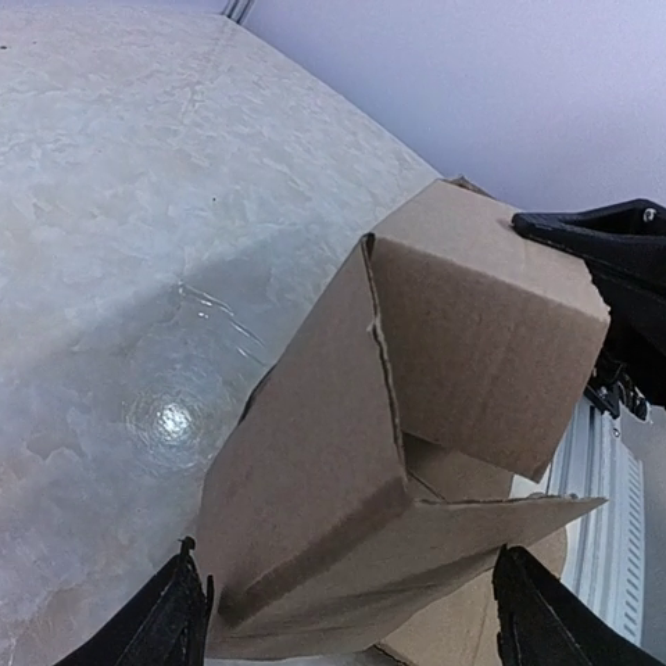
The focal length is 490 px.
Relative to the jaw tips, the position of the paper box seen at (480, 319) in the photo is higher.
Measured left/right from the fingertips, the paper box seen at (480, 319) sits 2.9cm right.
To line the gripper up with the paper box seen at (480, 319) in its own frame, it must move 4.4cm up.
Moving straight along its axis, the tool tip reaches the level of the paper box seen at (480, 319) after 3.3cm.
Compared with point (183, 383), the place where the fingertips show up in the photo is lower.
